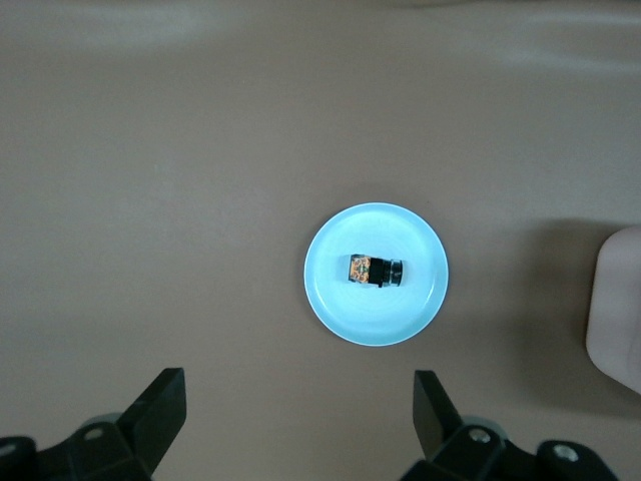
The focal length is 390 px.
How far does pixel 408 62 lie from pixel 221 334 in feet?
1.46

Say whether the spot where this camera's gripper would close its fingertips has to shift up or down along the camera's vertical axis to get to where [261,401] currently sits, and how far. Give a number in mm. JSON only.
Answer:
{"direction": "down", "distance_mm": 151}

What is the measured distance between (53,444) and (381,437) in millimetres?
451

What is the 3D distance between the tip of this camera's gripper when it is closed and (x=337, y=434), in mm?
412

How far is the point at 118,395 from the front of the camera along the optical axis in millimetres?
529

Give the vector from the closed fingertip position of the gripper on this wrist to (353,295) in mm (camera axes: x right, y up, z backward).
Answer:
(49, -5, -355)

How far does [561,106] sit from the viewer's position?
51.5 centimetres

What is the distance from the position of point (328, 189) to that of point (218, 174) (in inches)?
5.85

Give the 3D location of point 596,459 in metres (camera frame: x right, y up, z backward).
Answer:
(0.067, -0.053, -0.095)

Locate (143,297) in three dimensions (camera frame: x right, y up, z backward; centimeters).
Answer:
(-24.5, -7.1, -52.7)

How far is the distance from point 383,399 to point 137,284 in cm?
36.8

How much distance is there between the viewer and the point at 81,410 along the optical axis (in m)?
0.53

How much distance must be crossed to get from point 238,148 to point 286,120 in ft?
0.24

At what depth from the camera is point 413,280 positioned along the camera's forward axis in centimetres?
51.6

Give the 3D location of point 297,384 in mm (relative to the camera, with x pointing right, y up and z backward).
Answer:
(-35, -189, -525)

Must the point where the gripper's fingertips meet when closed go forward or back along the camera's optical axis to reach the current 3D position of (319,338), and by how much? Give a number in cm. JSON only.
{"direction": "forward", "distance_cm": 36.0}

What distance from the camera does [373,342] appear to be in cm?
50.8

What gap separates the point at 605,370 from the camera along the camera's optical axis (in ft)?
1.57

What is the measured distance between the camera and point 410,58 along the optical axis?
51.7 centimetres

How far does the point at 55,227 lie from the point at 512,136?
0.63m

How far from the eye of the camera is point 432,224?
0.52 metres

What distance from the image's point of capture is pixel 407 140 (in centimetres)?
51.9
